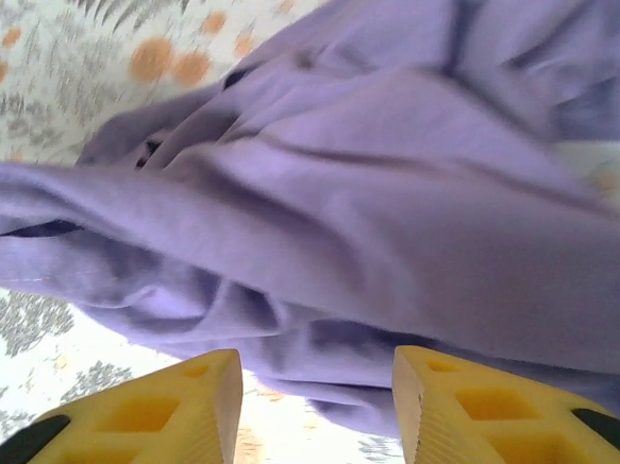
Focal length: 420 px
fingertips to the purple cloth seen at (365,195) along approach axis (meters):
0.056
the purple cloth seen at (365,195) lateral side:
right
